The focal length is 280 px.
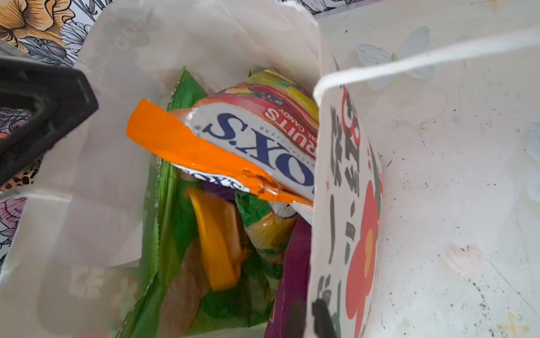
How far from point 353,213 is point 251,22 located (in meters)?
0.128

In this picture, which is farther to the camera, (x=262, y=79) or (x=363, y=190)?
(x=262, y=79)

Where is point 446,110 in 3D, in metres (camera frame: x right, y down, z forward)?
(0.220, -0.068, 0.318)

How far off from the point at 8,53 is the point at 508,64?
0.937 meters

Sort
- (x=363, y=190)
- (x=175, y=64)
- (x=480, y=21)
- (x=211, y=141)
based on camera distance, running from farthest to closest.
(x=480, y=21) > (x=175, y=64) > (x=363, y=190) > (x=211, y=141)

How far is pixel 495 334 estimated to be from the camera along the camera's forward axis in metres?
0.241

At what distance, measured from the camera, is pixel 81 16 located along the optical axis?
0.576 meters

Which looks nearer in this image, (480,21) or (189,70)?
(189,70)

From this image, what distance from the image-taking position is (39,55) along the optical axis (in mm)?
708

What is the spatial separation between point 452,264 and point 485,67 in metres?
0.227

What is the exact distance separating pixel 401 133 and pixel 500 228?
0.142 meters

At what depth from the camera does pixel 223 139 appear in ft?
0.432

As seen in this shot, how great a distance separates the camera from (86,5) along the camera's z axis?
0.551m

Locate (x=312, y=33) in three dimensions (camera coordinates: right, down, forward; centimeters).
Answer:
(2.1, -6.3, 13.5)

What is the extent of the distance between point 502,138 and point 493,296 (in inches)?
6.19

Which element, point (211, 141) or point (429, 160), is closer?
point (211, 141)

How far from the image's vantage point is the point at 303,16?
0.444ft

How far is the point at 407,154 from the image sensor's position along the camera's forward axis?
0.326 meters

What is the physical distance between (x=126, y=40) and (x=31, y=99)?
112 millimetres

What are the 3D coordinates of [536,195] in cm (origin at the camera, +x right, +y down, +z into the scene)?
(27.3, 2.6, 25.2)

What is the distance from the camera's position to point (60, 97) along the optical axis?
109mm

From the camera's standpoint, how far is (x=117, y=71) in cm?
20.1

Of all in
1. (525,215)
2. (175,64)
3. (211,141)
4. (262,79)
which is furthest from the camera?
(525,215)
